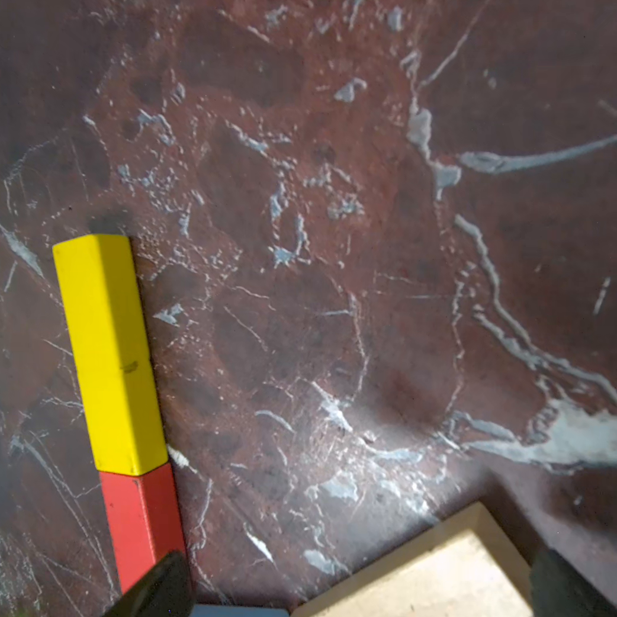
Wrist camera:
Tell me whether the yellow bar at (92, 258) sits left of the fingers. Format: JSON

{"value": true}

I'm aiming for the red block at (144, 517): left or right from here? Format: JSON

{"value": "left"}

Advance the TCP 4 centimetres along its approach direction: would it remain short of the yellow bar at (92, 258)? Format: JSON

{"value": true}

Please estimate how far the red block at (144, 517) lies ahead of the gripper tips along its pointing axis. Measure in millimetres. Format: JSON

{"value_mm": 53}

